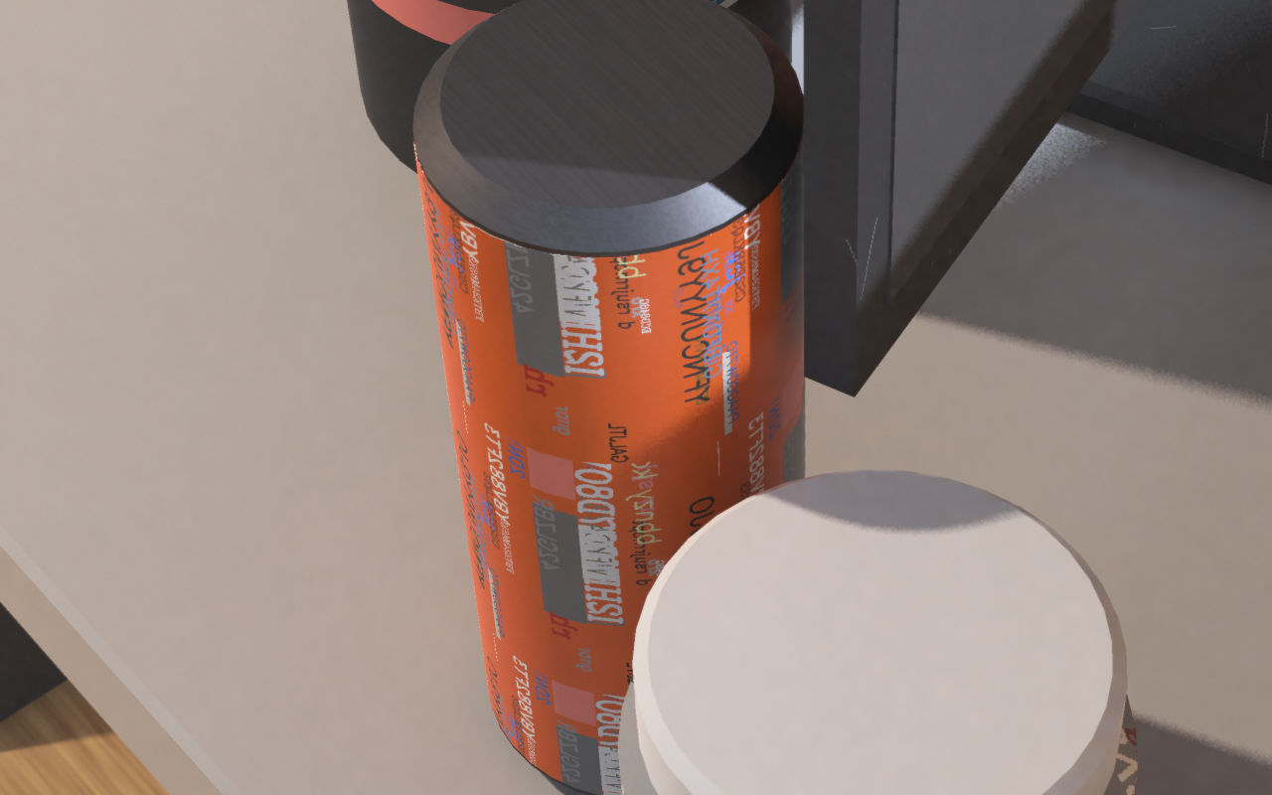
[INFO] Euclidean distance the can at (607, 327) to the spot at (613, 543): 0.045 m
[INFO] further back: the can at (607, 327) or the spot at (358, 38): the spot at (358, 38)
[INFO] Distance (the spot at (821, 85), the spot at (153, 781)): 1.258 m
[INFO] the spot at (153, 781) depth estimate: 1.571 m
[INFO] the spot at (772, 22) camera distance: 0.568 m
